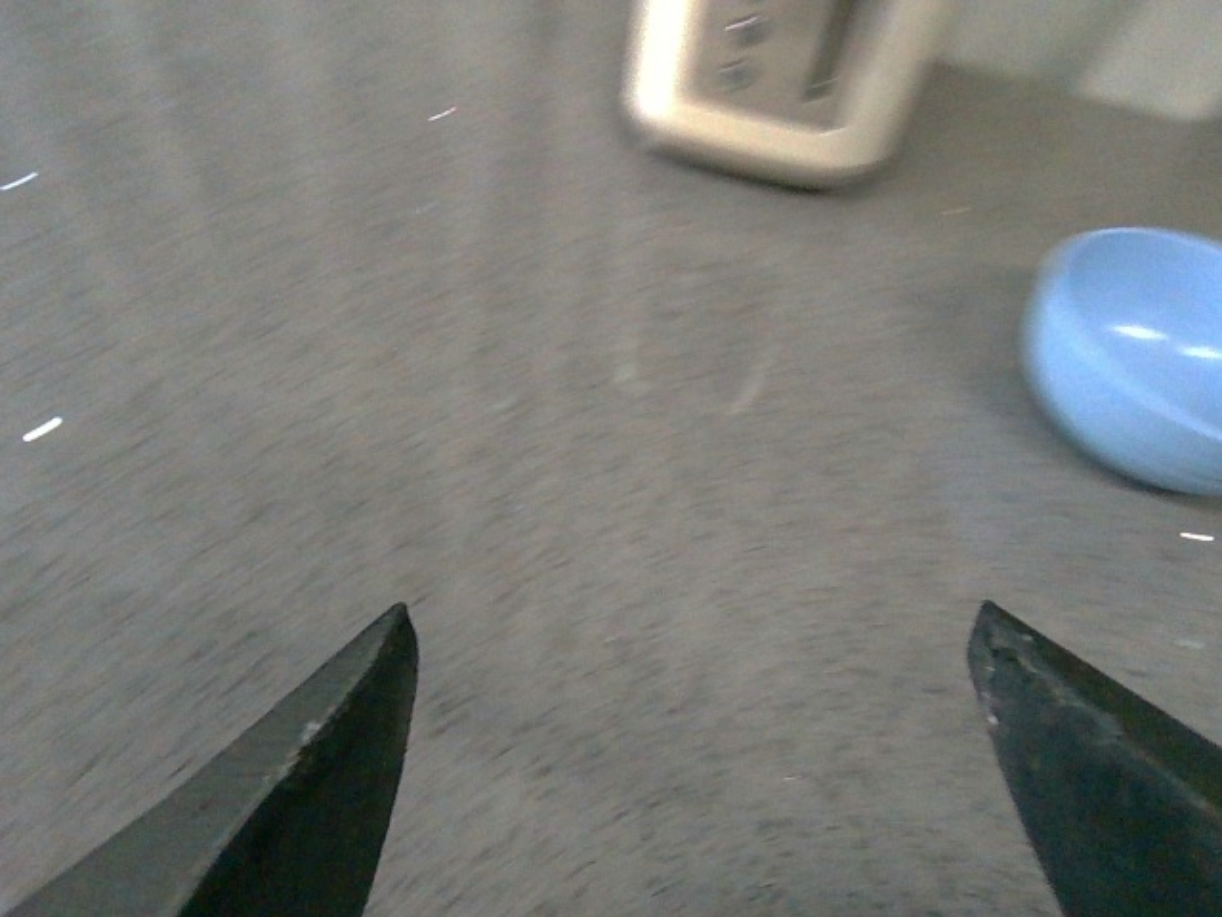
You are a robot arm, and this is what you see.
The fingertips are 14.3 centimeters off the countertop.
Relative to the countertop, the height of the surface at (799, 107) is 8.1 centimeters.
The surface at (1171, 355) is 3.8 centimeters above the countertop.
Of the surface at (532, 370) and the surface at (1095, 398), the surface at (1095, 398) is higher.
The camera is 23.1 centimeters above the countertop.
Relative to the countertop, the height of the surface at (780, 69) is 10.0 centimeters.
